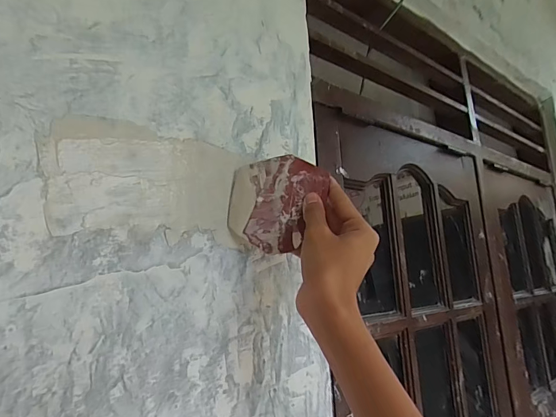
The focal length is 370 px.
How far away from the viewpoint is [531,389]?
0.807 meters

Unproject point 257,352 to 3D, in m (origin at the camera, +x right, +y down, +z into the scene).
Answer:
(-0.021, 0.143, 0.368)

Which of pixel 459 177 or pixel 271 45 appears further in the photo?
pixel 459 177

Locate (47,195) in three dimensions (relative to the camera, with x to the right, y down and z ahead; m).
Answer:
(-0.172, -0.010, 0.279)

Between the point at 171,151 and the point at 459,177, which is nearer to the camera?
the point at 171,151

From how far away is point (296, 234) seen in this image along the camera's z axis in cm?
35.9

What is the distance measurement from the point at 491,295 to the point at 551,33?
2.780 feet

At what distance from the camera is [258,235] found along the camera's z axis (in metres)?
0.363

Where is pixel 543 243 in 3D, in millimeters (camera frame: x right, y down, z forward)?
(735, 98, 1023)

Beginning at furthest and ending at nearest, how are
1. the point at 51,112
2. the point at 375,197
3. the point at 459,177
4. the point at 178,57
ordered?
1. the point at 459,177
2. the point at 375,197
3. the point at 178,57
4. the point at 51,112

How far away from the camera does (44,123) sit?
0.285 metres

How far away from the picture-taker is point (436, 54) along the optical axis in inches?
31.33

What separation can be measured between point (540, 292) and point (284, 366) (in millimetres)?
856

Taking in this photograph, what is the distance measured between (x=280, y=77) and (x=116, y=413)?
376 mm

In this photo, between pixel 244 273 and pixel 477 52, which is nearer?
pixel 244 273

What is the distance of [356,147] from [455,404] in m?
0.466

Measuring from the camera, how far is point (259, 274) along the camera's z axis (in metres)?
0.385

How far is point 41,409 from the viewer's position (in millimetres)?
255

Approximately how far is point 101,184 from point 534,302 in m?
0.984

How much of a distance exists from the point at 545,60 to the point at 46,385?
1.401m

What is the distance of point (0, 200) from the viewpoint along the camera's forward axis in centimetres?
26.1

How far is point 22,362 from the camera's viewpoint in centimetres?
25.3

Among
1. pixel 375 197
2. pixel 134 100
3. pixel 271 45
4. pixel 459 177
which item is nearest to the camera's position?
pixel 134 100
